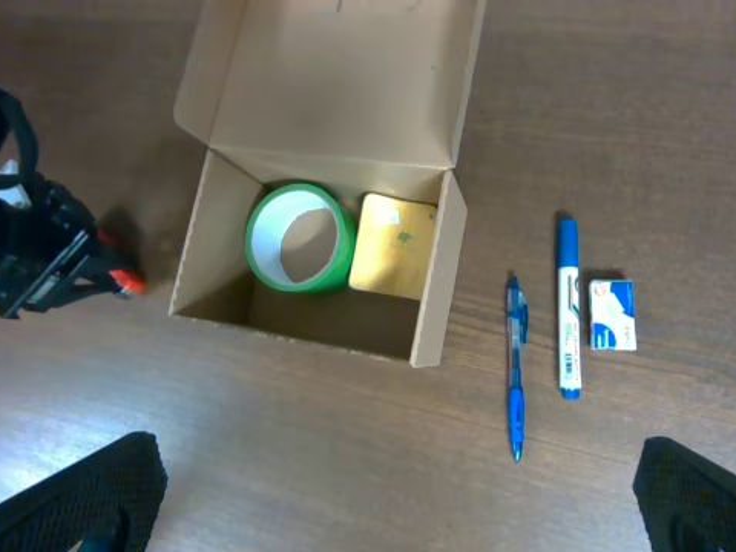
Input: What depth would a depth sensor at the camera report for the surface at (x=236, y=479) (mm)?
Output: 455
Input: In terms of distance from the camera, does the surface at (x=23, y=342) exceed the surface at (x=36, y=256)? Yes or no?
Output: yes
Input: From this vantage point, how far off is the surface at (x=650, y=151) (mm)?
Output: 385
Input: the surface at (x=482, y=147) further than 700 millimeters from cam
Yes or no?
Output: no
